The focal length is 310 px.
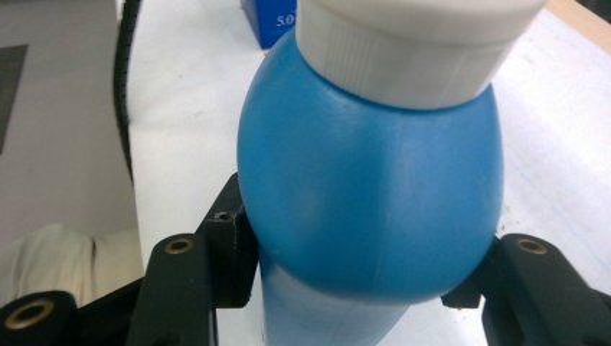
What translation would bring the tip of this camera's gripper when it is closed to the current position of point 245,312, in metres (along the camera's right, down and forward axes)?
(-0.046, 0.079, 0.084)

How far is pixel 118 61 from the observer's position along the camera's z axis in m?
0.240

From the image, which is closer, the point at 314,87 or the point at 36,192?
the point at 314,87

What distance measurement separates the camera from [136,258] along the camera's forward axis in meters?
0.327

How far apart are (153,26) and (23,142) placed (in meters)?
0.973

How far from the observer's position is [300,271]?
63 mm

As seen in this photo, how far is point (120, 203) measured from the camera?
0.891 meters

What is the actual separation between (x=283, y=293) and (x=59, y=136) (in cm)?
123.0

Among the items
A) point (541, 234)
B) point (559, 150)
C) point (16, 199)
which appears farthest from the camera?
point (16, 199)

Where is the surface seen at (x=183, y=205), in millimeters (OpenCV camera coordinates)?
(-91, 24, 235)

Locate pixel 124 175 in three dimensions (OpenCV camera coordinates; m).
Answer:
(-0.541, 0.004, 0.938)

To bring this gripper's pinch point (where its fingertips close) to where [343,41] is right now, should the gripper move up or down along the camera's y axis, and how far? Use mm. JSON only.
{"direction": "up", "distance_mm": 28}

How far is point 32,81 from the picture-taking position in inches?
44.56

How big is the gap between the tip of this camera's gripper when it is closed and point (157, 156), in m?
0.197

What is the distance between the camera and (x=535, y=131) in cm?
27.9

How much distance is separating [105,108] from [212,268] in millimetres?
1223

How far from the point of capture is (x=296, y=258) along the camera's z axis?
6.3 centimetres

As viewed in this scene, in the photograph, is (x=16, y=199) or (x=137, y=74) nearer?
(x=137, y=74)

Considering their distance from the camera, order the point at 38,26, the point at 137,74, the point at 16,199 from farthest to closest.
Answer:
the point at 38,26, the point at 16,199, the point at 137,74

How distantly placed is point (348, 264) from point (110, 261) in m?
0.345

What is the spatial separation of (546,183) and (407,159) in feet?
0.868

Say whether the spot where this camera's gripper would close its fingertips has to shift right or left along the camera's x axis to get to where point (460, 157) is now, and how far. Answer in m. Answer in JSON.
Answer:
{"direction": "right", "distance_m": 0.019}

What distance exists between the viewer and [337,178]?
0.056 meters

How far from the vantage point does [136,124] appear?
0.276 metres

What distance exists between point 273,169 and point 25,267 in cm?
37.4

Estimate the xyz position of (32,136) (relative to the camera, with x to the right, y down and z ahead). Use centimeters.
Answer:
(-88.1, -12.2, 100.6)

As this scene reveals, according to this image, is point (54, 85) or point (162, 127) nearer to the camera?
point (162, 127)
